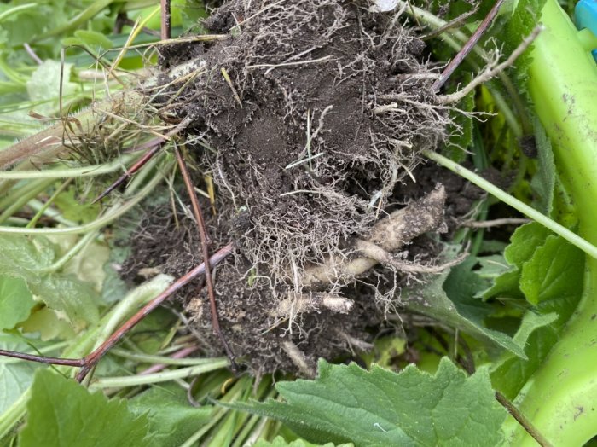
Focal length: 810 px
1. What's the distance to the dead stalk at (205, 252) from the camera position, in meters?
0.409 meters
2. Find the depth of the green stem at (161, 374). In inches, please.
17.0 inches
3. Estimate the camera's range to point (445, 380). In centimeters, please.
35.8 centimeters
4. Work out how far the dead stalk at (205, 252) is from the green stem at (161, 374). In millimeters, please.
74 millimeters
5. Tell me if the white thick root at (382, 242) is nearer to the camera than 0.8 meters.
yes
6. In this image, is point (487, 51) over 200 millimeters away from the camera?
yes
